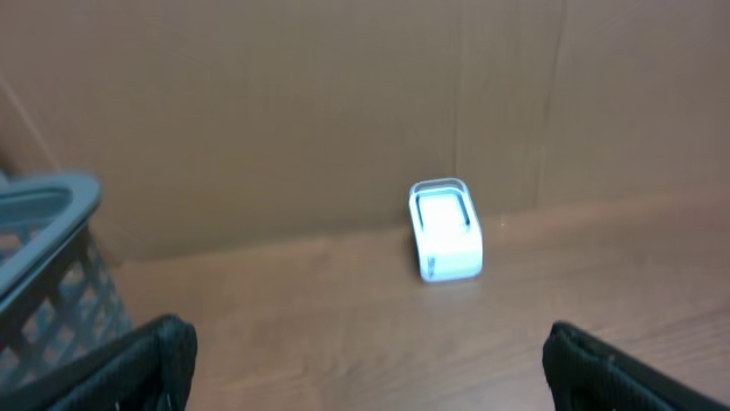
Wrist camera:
1. the point at (149, 112) further than 300 mm from cam
Yes or no?
yes
2. camera to the point at (314, 316) longer than camera to the point at (192, 195)? Yes or no?
no
3. Which of these two is further from the camera: the point at (446, 360), the point at (98, 264)?
the point at (446, 360)
4. Depth estimate for the point at (289, 304), please.
536 mm
5. Is the gap between the camera and the point at (155, 166) smaller than 300 mm? Yes or no?
no
6. What is the true 3D distance from the point at (155, 166) to the point at (192, 195)?
73 mm
